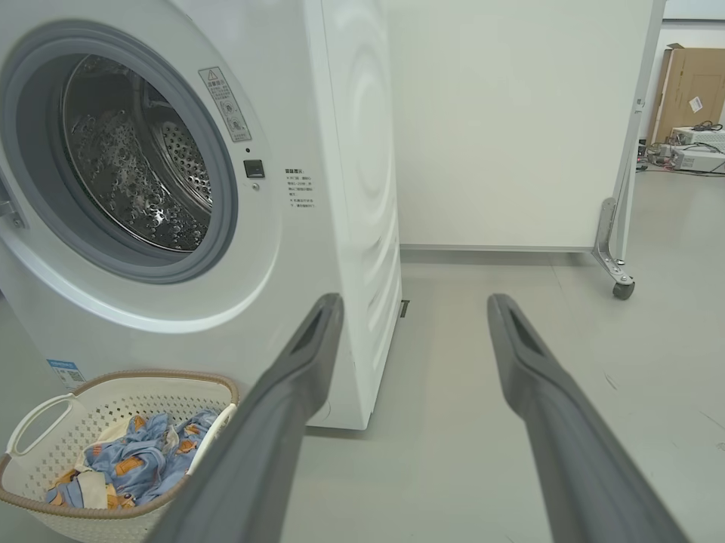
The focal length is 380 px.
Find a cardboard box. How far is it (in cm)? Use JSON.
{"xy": [698, 69], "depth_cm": 242.0}
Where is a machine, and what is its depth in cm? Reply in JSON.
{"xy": [161, 129], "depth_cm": 65.8}
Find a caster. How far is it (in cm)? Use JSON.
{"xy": [621, 289], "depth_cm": 95.7}
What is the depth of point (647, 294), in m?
0.985
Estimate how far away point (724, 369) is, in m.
0.727
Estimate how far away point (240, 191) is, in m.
0.445
